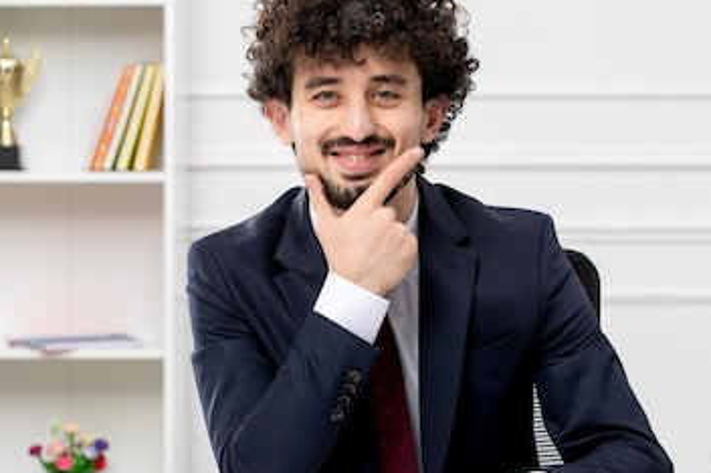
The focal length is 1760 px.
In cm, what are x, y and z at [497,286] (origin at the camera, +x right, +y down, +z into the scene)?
(17, 6, 206)

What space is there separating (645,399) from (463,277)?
202cm

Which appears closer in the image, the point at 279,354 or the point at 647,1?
the point at 279,354

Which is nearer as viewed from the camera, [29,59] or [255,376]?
[255,376]

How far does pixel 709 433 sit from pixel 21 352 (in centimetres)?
154

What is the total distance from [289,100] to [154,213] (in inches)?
75.3

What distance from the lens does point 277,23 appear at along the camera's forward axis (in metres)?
2.12

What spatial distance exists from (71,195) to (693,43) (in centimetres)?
146

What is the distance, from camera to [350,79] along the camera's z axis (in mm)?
2045

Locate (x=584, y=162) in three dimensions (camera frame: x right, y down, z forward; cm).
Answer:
(52, -17, 394)

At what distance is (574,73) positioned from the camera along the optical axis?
13.0ft

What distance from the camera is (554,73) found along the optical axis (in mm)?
3962

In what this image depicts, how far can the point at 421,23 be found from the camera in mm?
2118

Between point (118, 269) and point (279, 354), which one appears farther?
point (118, 269)

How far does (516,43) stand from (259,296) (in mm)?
2074

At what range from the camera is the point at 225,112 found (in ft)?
13.1

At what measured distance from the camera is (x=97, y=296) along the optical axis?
13.2ft

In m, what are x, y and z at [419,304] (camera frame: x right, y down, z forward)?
(0.07, 0.08, 2.05)

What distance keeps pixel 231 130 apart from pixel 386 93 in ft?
6.42

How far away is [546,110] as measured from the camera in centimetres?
395

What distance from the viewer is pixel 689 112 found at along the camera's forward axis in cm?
395
